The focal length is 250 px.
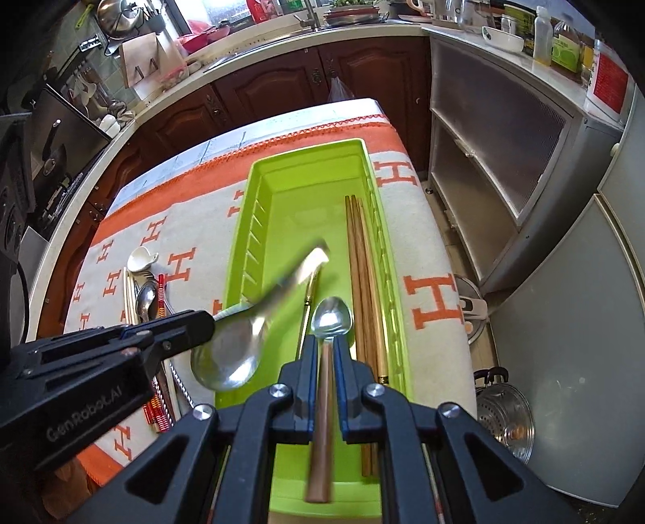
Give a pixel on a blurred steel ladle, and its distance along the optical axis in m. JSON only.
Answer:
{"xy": [229, 355], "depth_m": 0.141}

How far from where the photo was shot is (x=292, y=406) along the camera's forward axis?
2.97 inches

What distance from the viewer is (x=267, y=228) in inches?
9.54

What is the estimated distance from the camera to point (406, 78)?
62.1cm

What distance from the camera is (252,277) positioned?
0.201 meters

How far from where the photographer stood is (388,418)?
64 millimetres

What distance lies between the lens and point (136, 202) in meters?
0.381

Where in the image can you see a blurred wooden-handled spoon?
(332,318)

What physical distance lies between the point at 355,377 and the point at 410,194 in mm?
202

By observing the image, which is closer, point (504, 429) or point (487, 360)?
point (504, 429)

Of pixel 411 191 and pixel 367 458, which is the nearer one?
pixel 367 458

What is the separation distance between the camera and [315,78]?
2.033 feet

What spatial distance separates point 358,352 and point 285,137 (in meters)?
0.327

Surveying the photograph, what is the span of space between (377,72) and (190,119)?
68.9 cm

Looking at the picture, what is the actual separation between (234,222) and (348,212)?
0.134 metres

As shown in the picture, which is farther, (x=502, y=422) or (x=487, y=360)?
(x=487, y=360)

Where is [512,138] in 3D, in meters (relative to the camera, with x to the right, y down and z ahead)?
(0.408, -0.300, 0.349)

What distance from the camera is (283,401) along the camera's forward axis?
2.94 inches

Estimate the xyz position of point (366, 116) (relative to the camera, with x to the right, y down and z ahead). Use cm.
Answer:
(6.6, -24.9, 31.9)
